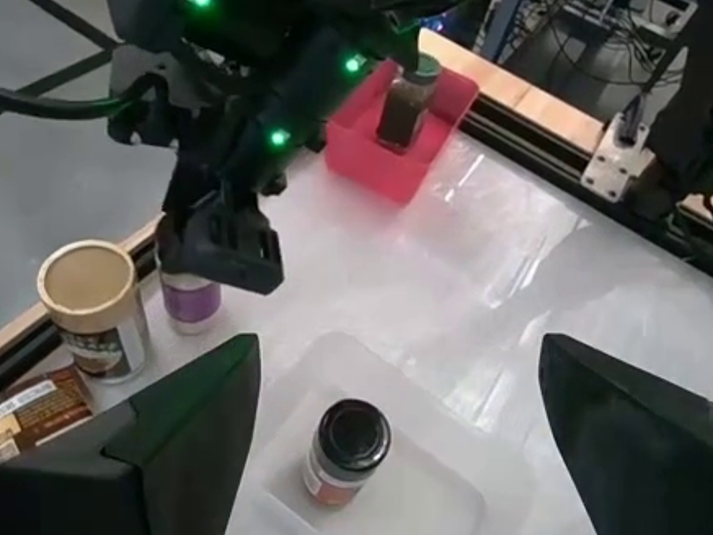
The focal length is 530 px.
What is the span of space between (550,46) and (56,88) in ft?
6.365

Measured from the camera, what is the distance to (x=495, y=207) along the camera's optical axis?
617mm

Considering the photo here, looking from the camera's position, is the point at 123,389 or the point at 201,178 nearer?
the point at 201,178

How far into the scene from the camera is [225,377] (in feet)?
0.276

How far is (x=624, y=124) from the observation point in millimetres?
727

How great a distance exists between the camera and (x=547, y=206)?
2.088 ft

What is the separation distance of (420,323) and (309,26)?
31.2cm

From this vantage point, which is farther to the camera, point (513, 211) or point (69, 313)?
point (513, 211)

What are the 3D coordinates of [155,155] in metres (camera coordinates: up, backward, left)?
(0.365, -1.722, 0.655)

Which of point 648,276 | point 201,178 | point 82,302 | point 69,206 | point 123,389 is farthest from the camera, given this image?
point 69,206

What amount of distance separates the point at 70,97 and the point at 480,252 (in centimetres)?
176.3

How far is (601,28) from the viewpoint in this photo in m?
2.369

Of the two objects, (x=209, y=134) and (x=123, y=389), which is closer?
(x=209, y=134)

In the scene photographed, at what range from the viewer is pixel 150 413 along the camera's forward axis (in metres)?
0.071

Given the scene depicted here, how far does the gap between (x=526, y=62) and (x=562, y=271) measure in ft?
5.675

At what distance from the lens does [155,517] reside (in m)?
0.063

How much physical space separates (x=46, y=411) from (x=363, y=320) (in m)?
0.262

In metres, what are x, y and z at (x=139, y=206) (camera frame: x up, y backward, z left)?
(0.185, -1.590, 0.654)

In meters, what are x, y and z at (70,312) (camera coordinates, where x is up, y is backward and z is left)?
(-0.027, -0.318, 0.173)

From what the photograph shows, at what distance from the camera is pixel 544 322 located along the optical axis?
20.97 inches

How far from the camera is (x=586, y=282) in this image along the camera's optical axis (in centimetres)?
57.6

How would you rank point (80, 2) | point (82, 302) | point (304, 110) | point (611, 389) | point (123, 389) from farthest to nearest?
1. point (80, 2)
2. point (123, 389)
3. point (82, 302)
4. point (304, 110)
5. point (611, 389)

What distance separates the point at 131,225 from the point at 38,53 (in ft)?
2.954
